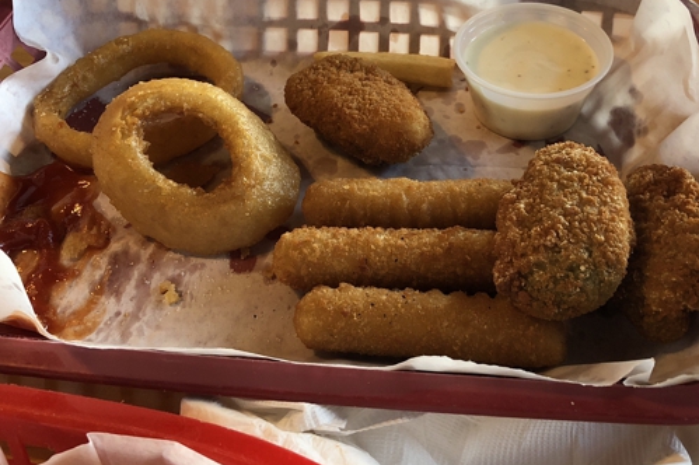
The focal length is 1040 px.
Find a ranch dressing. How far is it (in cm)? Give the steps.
Position in the image: (533, 58)
Endpoints: (465, 53), (598, 63)
Size in pixels = √((598 − 465)² + (63 − 53)²) = 133 px
Real size ≈ 5.6 cm
Distance from the camera = focal length × real size / size in pixels = 1040 × 5.6 / 133 = 43.8 cm
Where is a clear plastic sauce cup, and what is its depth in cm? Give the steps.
Position in the image: (531, 67)
Endpoints: (464, 73), (612, 59)
Size in pixels = √((612 − 464)² + (73 − 59)²) = 149 px
Real size ≈ 6.2 cm
Distance from the camera = focal length × real size / size in pixels = 1040 × 6.2 / 149 = 43.3 cm
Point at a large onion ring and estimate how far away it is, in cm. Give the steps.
Position in the image: (115, 70)
Endpoints: (34, 121), (236, 59)
Size in pixels = √((236 − 34)² + (121 − 59)²) = 211 px
Real size ≈ 8.8 cm
Distance from the camera = focal length × real size / size in pixels = 1040 × 8.8 / 211 = 43.4 cm
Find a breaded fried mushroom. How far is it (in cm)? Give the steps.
Position in the image: (563, 234)
Endpoints: (545, 318), (580, 144)
Size in pixels = √((580 − 545)² + (318 − 144)²) = 177 px
Real size ≈ 5.8 cm
Distance from the camera = focal length × real size / size in pixels = 1040 × 5.8 / 177 = 34.1 cm
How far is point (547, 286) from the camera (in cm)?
33.9
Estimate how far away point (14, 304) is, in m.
0.342
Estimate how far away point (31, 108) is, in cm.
43.0
